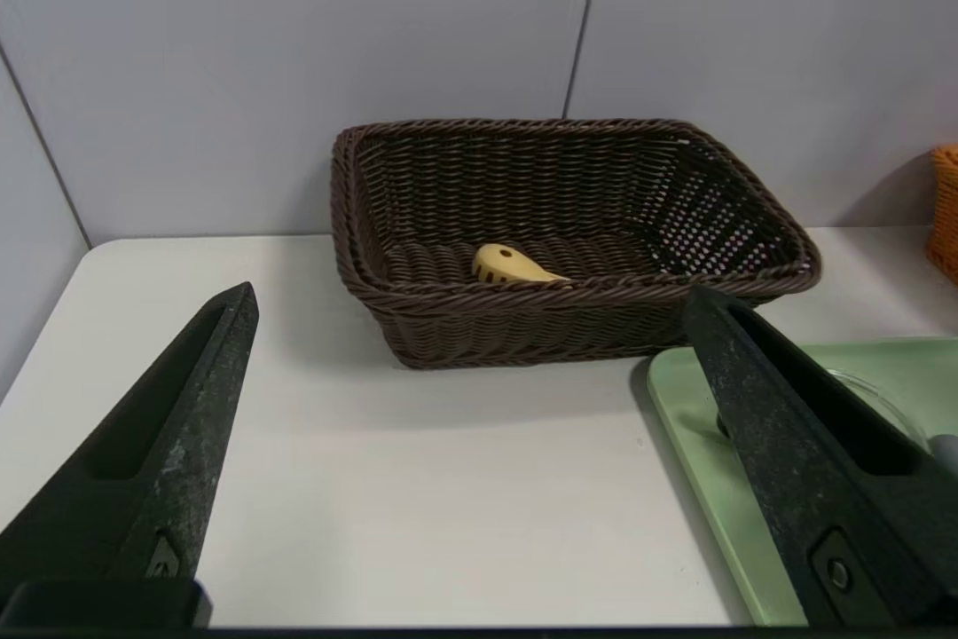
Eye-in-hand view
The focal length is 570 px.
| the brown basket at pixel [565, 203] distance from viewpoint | 19.1 in |
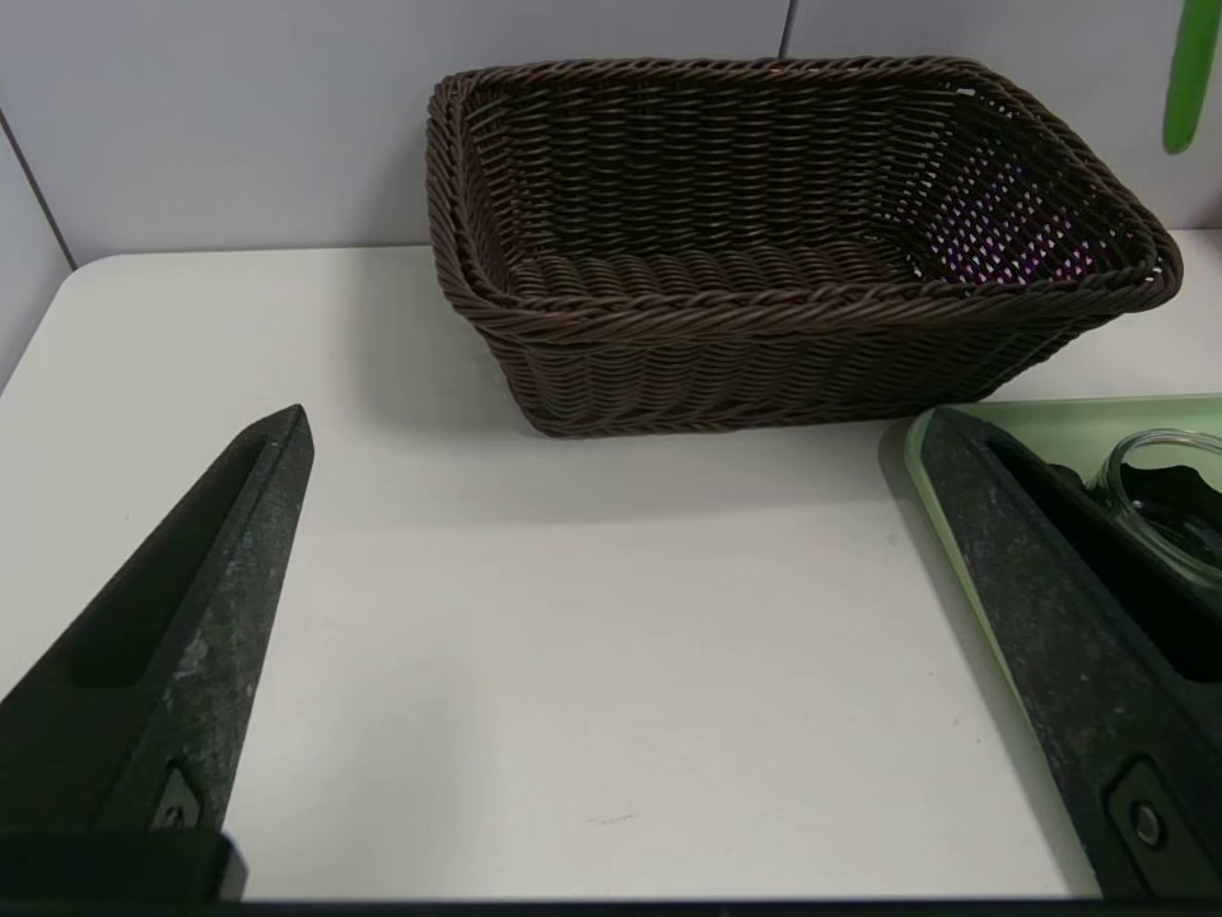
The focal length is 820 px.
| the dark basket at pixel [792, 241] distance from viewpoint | 18.8 in |
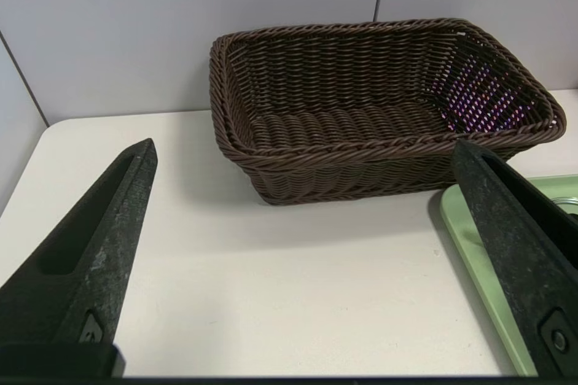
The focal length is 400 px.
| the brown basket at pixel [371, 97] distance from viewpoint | 19.1 in |
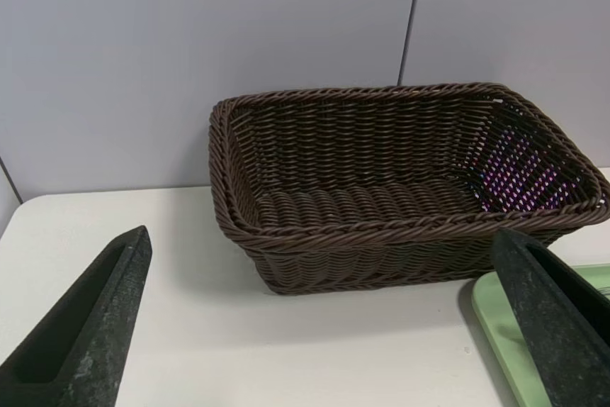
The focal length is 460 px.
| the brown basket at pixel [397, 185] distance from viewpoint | 19.2 in |
